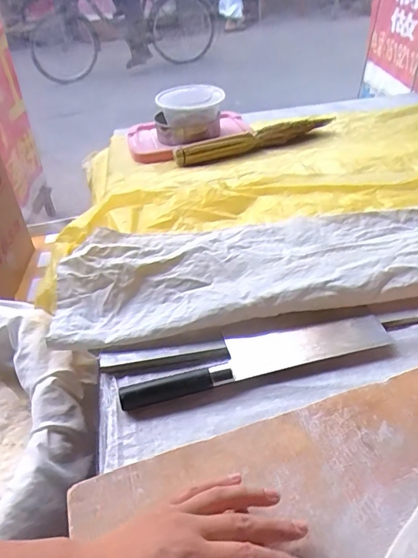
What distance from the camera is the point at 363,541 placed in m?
0.347

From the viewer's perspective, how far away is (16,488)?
1.529 feet

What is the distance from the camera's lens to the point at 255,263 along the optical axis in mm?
589

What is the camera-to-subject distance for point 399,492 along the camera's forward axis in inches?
14.69

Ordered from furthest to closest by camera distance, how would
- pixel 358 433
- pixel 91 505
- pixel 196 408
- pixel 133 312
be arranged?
pixel 133 312 → pixel 196 408 → pixel 358 433 → pixel 91 505

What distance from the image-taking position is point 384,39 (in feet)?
4.999

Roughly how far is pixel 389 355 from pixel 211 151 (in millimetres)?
557

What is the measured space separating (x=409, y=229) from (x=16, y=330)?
56.5 cm

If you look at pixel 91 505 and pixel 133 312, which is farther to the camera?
pixel 133 312

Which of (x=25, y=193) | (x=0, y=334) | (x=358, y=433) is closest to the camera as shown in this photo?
(x=358, y=433)

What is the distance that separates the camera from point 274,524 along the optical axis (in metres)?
0.331

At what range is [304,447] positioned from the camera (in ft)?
1.341

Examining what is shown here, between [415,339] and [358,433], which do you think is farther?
[415,339]

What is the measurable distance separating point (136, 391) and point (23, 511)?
15.9cm

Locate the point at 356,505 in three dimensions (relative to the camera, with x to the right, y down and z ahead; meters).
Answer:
(0.115, 0.177, 0.367)

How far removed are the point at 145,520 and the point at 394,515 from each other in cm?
18.9

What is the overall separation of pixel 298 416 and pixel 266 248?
0.818 feet

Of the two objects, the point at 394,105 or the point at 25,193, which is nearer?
the point at 394,105

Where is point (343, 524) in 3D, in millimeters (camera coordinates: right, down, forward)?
(102, 186, 356)

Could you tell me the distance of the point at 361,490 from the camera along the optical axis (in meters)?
0.376

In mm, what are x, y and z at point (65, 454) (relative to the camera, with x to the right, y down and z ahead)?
(-160, 196, 518)

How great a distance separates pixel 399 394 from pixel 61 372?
393 mm

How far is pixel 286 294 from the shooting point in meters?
0.533
